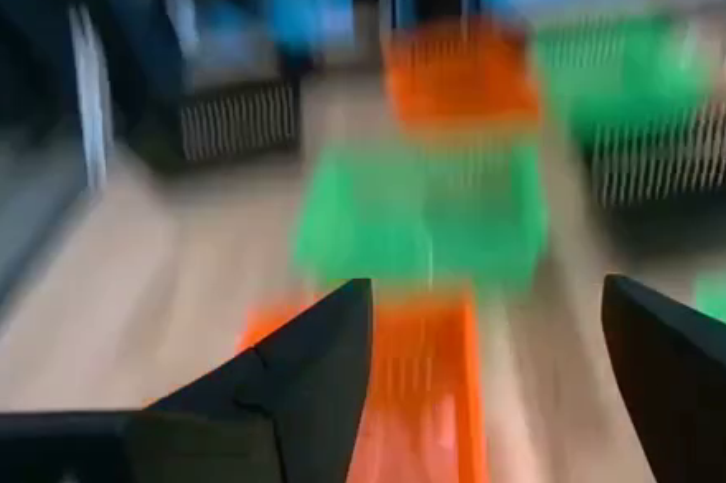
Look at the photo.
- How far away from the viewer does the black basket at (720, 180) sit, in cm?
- 40.1 cm
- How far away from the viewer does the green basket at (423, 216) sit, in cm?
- 41.3 cm
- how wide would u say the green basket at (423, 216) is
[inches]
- 3.8 in
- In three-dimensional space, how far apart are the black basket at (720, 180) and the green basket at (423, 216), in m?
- 0.225 m
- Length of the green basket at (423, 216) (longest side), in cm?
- 15.6 cm
